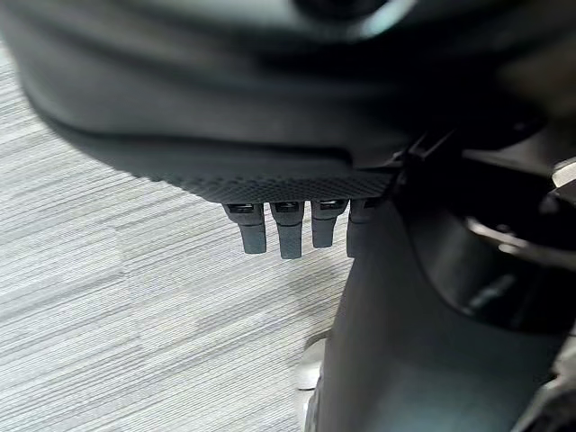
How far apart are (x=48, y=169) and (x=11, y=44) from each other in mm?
743

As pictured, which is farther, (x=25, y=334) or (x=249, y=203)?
(x=25, y=334)

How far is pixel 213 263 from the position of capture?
1.799 feet

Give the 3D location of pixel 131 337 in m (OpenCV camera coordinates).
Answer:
(-0.315, 0.203, 0.510)

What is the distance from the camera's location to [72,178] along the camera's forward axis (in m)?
0.579

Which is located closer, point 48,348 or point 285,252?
point 285,252

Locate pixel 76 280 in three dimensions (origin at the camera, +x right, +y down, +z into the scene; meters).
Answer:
(-0.435, 0.101, 0.530)

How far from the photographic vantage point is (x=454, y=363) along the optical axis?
0.046m

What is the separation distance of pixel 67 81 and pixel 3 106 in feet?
2.973

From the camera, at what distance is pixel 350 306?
6.7cm

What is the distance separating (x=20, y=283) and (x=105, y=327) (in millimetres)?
197

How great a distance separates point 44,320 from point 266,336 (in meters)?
0.419

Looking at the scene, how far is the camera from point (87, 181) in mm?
579

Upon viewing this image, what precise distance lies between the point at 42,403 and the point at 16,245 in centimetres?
30.6

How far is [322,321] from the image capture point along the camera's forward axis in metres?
0.532

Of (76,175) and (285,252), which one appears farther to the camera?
(76,175)

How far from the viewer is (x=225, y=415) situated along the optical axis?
1.598ft

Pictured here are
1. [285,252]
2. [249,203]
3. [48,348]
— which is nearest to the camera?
[249,203]

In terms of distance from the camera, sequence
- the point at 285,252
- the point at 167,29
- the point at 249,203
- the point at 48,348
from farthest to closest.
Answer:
the point at 48,348
the point at 285,252
the point at 249,203
the point at 167,29

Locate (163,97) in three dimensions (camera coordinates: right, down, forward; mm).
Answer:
(-22, -21, 44)

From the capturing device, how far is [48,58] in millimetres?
39

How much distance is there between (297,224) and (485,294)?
0.373 feet

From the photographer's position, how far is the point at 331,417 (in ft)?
0.238
